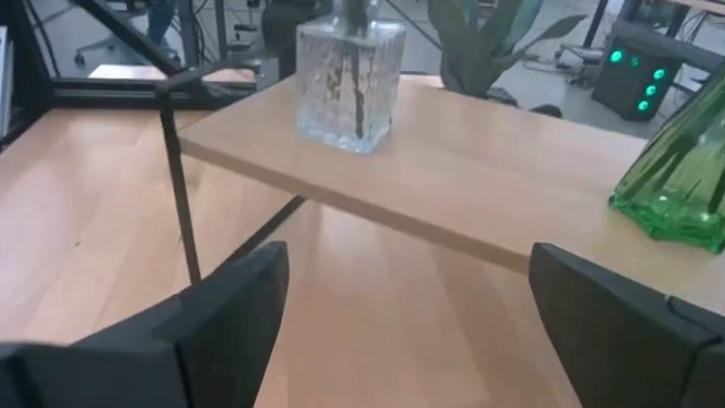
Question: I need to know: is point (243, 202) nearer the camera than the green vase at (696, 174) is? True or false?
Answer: False

